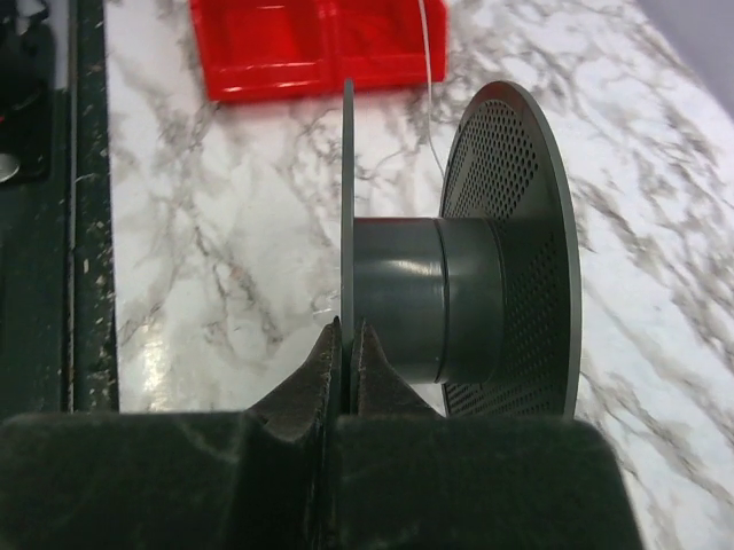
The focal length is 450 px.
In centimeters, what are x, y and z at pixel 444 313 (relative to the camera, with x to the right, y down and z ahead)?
(3.0, 1.4, 18.2)

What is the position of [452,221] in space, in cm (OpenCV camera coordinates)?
(3.6, -2.4, 19.5)

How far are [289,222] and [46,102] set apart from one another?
262 millimetres

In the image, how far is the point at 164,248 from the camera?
1.209 feet

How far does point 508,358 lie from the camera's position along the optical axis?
174 mm

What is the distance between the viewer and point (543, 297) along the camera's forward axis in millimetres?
147

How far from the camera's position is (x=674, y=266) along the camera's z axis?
43.4 centimetres

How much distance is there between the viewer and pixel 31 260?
349 millimetres

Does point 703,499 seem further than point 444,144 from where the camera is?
No

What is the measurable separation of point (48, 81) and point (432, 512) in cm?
54.8

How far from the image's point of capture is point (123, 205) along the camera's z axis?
0.381 meters

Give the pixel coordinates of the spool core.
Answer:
[407,298]

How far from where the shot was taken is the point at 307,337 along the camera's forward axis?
35.1 centimetres

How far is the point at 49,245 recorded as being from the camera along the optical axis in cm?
35.7

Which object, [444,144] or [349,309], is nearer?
[349,309]

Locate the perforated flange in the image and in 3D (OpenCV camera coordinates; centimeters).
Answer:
(516,252), at (5.4, -0.9, 16.6)

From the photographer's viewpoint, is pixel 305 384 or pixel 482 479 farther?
pixel 305 384

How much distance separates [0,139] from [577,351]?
0.484 metres

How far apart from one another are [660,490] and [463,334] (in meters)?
0.273
